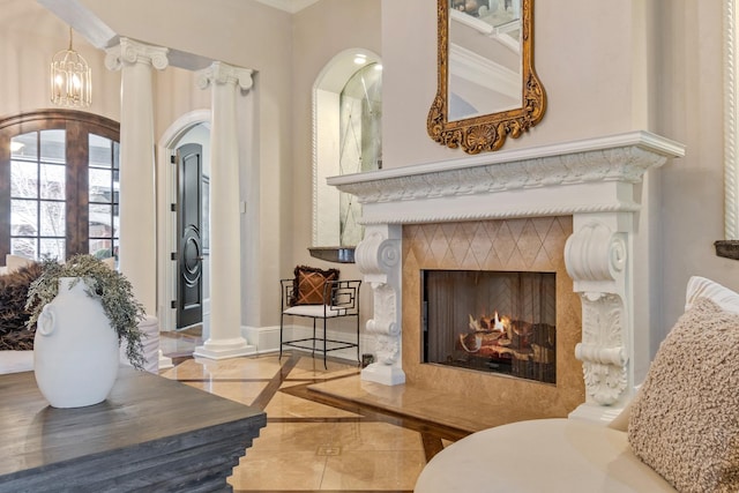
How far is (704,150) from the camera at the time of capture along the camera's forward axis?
111 inches

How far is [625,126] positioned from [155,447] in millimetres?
2425

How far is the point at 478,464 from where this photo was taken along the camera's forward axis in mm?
1232

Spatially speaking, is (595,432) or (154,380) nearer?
(595,432)

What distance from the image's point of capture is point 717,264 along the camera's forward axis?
2.76m

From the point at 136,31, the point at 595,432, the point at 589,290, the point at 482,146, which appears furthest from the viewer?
the point at 136,31

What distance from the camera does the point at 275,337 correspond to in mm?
5262

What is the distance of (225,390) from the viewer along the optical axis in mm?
3752

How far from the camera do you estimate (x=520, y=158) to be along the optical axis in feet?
9.19

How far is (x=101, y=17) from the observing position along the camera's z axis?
13.6 ft

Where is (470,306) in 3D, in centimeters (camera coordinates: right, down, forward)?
(63, 38, 348)

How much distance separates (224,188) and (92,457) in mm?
4088

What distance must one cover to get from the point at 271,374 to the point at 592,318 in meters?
2.47

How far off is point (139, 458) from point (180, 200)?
5.98m

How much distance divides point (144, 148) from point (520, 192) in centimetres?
306

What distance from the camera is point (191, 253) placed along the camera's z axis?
706 cm

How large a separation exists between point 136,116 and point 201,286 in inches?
132

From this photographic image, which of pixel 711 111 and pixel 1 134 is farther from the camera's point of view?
pixel 1 134

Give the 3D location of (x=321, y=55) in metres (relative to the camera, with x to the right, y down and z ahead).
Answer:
(-0.44, -1.77, 5.16)

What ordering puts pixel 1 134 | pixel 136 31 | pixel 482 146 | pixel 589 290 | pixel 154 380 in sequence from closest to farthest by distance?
pixel 154 380 < pixel 589 290 < pixel 482 146 < pixel 136 31 < pixel 1 134

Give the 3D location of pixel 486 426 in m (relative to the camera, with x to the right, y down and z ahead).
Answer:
(0.59, 0.90, 2.78)

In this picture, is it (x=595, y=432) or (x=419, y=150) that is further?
(x=419, y=150)

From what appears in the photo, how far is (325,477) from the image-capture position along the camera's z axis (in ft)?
7.46
